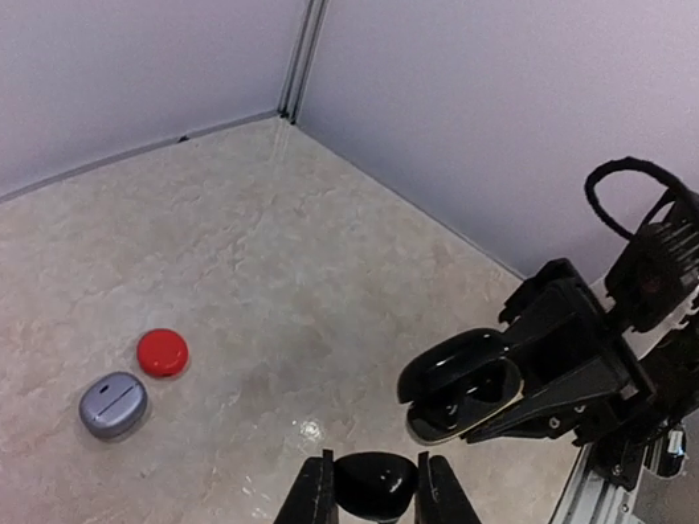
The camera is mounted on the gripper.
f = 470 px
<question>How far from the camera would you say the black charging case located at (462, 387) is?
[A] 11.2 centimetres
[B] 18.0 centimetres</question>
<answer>[B] 18.0 centimetres</answer>
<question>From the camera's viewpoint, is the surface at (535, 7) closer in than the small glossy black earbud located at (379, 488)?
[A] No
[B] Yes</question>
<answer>[A] No</answer>
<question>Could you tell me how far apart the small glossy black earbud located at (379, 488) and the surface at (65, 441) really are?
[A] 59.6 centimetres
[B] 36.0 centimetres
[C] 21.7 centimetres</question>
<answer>[B] 36.0 centimetres</answer>
